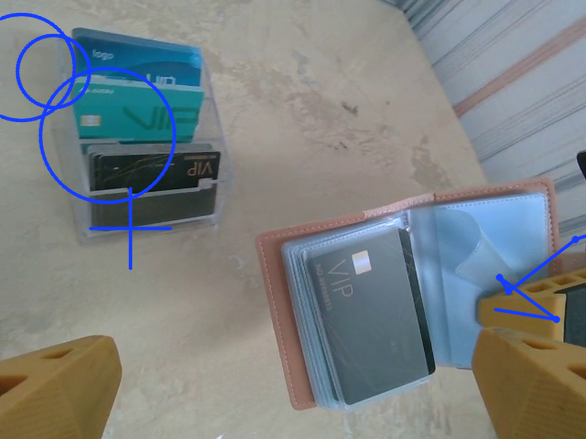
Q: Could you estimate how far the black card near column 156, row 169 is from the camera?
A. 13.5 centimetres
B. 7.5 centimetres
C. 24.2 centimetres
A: C
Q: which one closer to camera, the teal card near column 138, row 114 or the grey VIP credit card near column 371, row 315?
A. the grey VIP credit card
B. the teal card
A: A
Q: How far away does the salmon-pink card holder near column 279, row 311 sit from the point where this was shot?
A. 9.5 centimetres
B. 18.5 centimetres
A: B
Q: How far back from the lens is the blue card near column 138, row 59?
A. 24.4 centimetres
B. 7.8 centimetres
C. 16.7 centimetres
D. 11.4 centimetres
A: A
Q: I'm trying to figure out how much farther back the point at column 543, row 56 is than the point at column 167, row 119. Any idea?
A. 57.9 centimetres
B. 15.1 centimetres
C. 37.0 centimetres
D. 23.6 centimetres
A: C
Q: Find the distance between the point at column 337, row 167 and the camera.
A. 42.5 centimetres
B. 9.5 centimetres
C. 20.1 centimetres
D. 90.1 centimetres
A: A
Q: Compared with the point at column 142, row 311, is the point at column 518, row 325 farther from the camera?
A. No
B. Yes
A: A
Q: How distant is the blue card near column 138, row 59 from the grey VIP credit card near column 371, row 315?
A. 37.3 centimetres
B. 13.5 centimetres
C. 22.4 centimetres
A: C
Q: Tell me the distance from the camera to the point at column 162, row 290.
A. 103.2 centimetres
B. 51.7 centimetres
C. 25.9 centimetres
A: C
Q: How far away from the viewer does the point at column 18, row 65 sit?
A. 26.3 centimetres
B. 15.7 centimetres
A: A
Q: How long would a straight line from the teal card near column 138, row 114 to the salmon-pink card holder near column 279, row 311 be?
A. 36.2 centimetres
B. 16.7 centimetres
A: B
